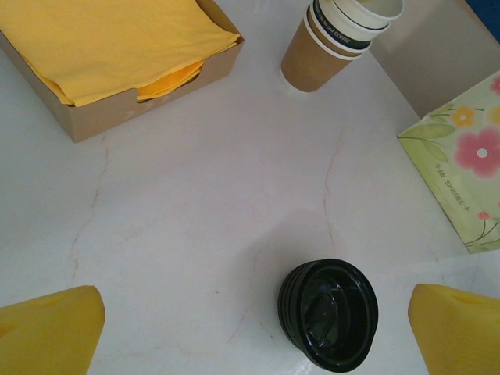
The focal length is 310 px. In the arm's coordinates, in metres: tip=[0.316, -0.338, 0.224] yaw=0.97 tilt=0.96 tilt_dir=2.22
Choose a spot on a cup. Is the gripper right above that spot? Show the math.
Cup: pixel (309, 62)
Spot straight below the gripper: (159, 321)
Offset right in the image ≈ 0.137 m
Offset up in the image ≈ 0.290 m
Image right, in the arm's axes = (cos(yaw), sin(yaw)) = (cos(0.97), sin(0.97)) = (0.565, 0.825)
Image up, in the arm's axes = (-sin(yaw), cos(yaw)) = (-0.825, 0.565)
Move = offset right * image right + offset up * image up = 0.137 * (0.565, 0.825) + 0.290 * (-0.825, 0.565) = (-0.162, 0.277) m
New position = tip + move = (0.316, -0.338) + (-0.162, 0.277) = (0.154, -0.061) m
Length of the move = sqrt((-0.162)^2 + 0.277^2) = 0.321 m
Lined up (within 0.02 m)? 0.321 >= 0.02, so no
